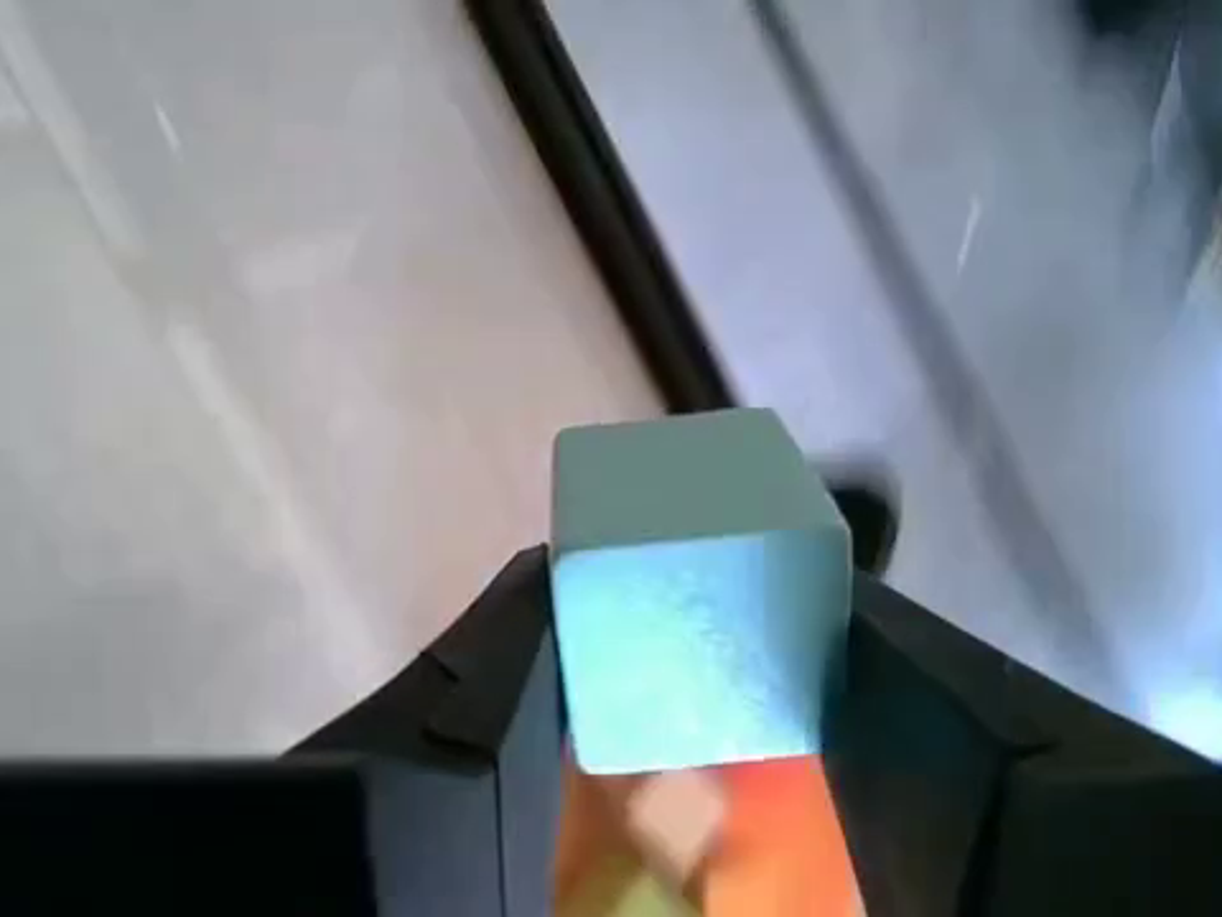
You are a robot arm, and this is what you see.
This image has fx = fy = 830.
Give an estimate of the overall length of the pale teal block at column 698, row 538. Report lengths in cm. I make the pale teal block at column 698, row 538 about 4 cm.
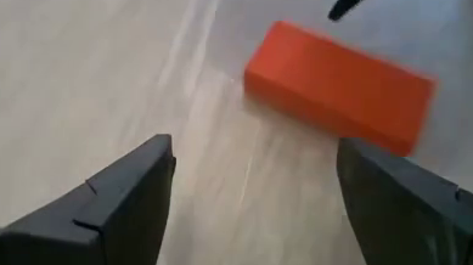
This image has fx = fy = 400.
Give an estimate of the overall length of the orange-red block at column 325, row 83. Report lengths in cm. I make the orange-red block at column 325, row 83 about 6 cm.
